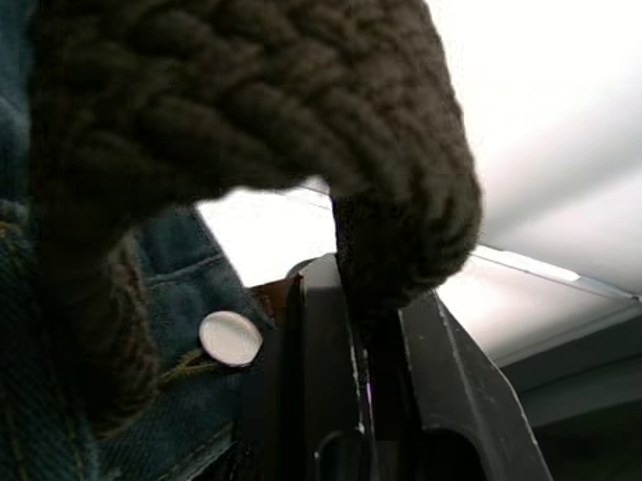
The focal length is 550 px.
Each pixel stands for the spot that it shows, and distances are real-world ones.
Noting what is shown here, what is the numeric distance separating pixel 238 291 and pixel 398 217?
72 millimetres

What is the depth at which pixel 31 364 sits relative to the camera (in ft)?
0.260

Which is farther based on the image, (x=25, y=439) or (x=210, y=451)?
(x=210, y=451)

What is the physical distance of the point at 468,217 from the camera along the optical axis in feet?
0.214

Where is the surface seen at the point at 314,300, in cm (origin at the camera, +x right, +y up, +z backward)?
(-0.1, -0.9, -7.8)

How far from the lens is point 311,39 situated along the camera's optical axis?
6.1 cm

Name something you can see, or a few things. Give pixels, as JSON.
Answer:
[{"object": "small silver button", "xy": [231, 338]}, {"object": "braided belt", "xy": [239, 60]}]

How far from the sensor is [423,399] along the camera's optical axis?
0.065 meters

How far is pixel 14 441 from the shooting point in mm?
79

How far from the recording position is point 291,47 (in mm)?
60

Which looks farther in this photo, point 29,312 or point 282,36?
point 29,312

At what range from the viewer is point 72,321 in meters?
0.075

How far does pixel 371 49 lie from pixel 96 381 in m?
0.061

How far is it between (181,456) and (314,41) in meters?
0.080

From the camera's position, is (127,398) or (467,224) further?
(127,398)

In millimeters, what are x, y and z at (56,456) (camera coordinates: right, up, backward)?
(-41, -33, -83)

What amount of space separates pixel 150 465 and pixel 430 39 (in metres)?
0.086

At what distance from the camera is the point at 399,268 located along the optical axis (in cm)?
7.0
